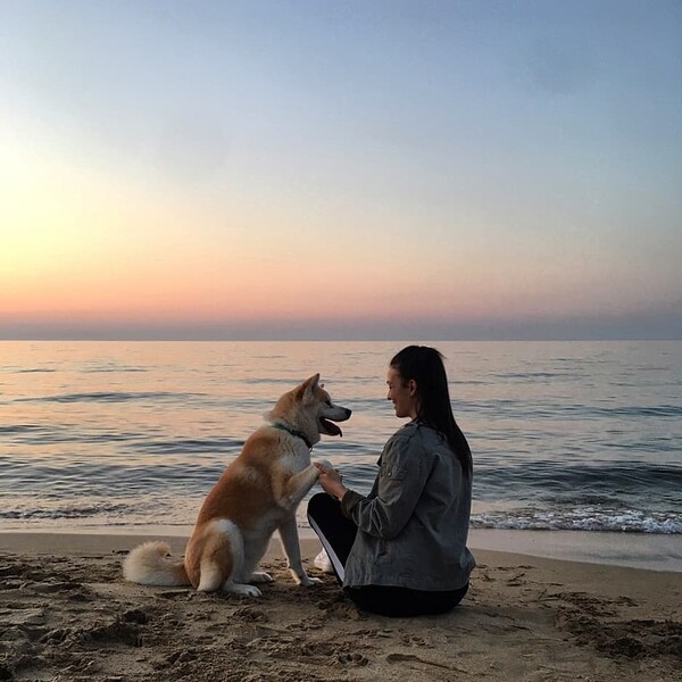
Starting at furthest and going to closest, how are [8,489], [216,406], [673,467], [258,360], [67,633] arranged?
[258,360], [216,406], [673,467], [8,489], [67,633]

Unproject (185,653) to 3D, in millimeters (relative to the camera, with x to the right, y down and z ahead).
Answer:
(-744, 1496, 3291)

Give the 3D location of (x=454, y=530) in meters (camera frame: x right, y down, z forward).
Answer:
(0.63, 1.06, 3.84)

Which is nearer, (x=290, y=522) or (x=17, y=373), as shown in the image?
(x=290, y=522)

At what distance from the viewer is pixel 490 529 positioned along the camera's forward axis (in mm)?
7625

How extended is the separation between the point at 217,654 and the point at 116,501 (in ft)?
19.4

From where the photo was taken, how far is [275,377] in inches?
1298

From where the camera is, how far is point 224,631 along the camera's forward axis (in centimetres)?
367

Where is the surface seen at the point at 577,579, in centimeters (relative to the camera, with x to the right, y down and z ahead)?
(192, 193, 557)

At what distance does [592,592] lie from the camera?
5098mm

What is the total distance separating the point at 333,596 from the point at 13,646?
6.65 ft

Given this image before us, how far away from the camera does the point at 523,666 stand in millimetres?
3350

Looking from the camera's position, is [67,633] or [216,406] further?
[216,406]

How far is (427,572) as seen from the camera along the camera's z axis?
3842 millimetres

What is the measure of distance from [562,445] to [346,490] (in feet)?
37.8

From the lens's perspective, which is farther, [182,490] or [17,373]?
[17,373]

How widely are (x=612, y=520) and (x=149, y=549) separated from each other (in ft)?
18.4

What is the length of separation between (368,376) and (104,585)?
2952cm

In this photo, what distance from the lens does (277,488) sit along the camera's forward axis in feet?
15.1

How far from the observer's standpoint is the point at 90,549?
20.3ft

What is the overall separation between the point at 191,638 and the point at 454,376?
31.5 metres

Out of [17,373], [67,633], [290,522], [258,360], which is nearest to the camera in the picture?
[67,633]

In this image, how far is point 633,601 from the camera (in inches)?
190
